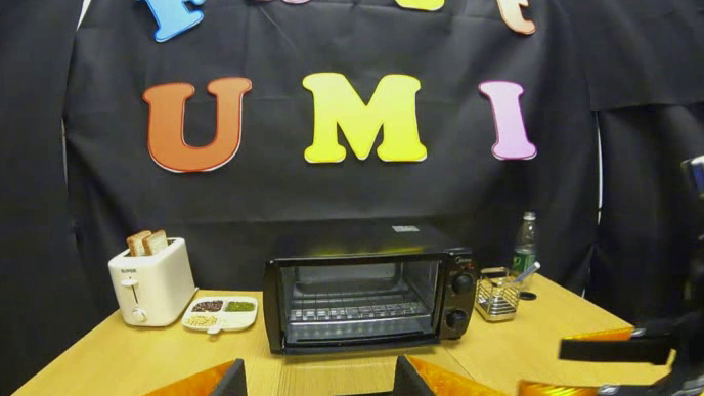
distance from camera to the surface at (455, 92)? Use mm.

891

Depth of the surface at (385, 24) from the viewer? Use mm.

851

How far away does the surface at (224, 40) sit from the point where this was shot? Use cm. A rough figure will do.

78

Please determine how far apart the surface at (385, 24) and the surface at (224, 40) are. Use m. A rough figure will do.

0.47

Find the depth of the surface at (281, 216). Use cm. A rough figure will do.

83

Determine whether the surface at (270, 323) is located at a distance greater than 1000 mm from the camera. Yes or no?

no

